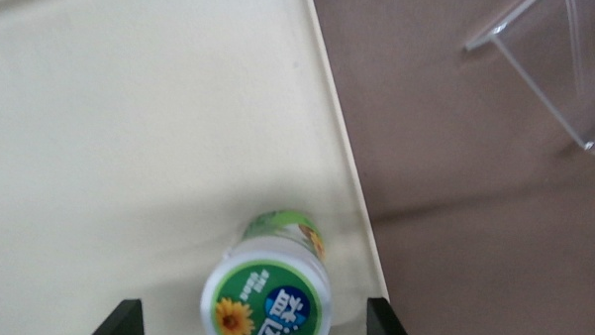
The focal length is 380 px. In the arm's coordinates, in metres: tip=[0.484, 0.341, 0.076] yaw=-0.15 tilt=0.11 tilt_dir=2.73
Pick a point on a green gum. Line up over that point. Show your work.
Green gum: at (266, 312)
Where the gripper would land: (261, 296)
Error right in the image: about 0.002 m
Error up in the image: about -0.007 m
Image right, in the arm's axes = (cos(yaw), sin(yaw)) = (cos(-0.15), sin(-0.15)) = (0.989, -0.149)
Image up, in the arm's axes = (-sin(yaw), cos(yaw)) = (0.149, 0.989)
Move = error right * image right + error up * image up = 0.002 * (0.989, -0.149) + (-0.007) * (0.149, 0.989) = (0.001, -0.007) m
New position = tip + move = (0.484, 0.341) + (0.001, -0.007) = (0.485, 0.334) m
Distance to move = sqrt(0.001^2 + (-0.007)^2) = 0.007 m
Already lined up (within 0.02 m)? 0.007 < 0.02, so yes
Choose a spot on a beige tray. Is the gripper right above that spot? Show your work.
Beige tray: at (110, 131)
Where the gripper would land: (261, 296)
Error right in the image: about -0.106 m
Error up in the image: about 0.072 m
Image right, in the arm's axes = (cos(yaw), sin(yaw)) = (cos(-0.15), sin(-0.15)) = (0.989, -0.149)
Image up, in the arm's axes = (-sin(yaw), cos(yaw)) = (0.149, 0.989)
Move = error right * image right + error up * image up = -0.106 * (0.989, -0.149) + 0.072 * (0.149, 0.989) = (-0.094, 0.087) m
New position = tip + move = (0.484, 0.341) + (-0.094, 0.087) = (0.390, 0.428) m
Distance to move = sqrt((-0.094)^2 + 0.087^2) = 0.128 m
Lined up (within 0.02 m)? 0.128 >= 0.02, so no
